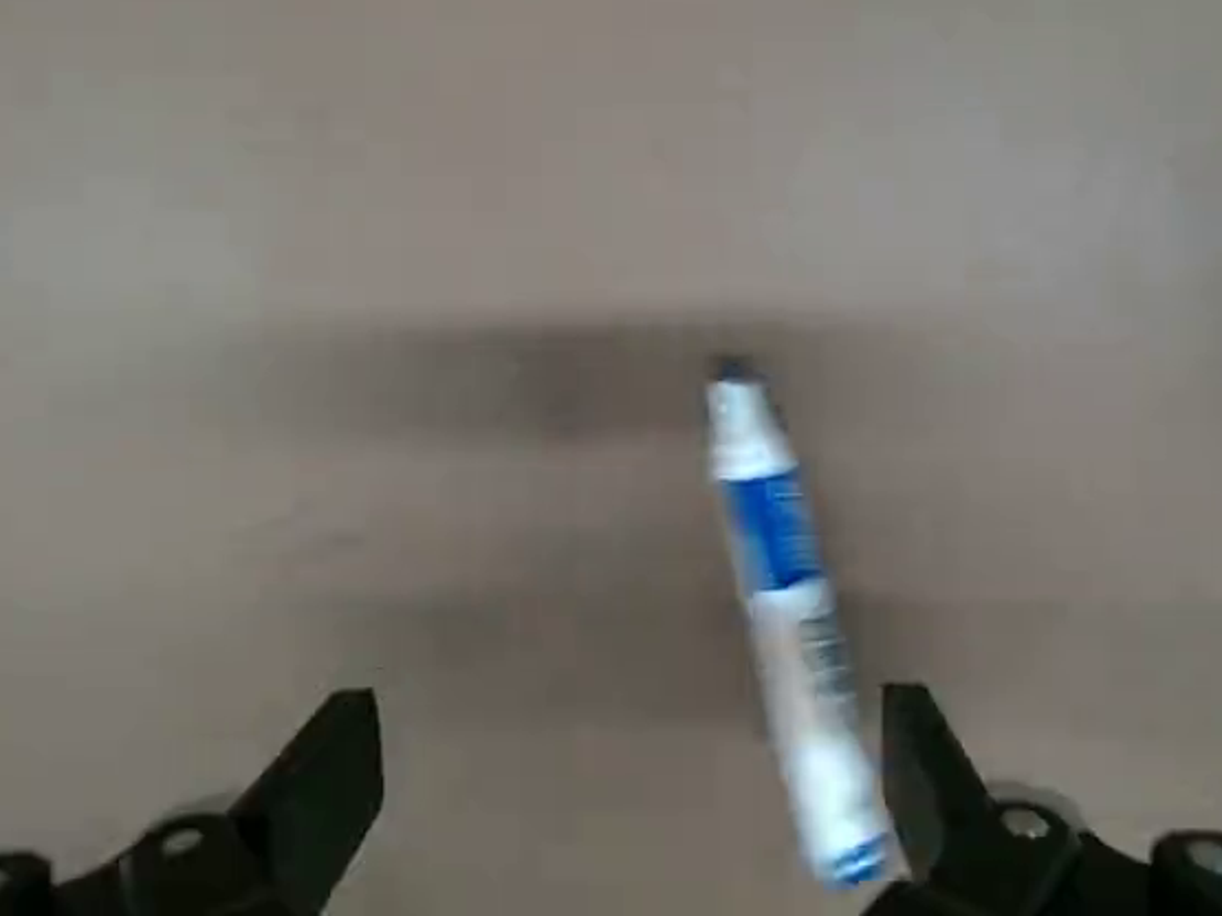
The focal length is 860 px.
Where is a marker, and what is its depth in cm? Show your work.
Pixel: (791, 619)
Endpoints: (750, 633), (835, 612)
Apparent size = sqrt((835 - 750)^2 + (633 - 612)^2) = 88 px
True size: about 2.3 cm
Distance = focal length * true size / apparent size = 860 * 2.3 / 88 = 22.5 cm
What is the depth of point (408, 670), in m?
0.24
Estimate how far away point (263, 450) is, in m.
0.23
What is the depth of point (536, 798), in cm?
23.5
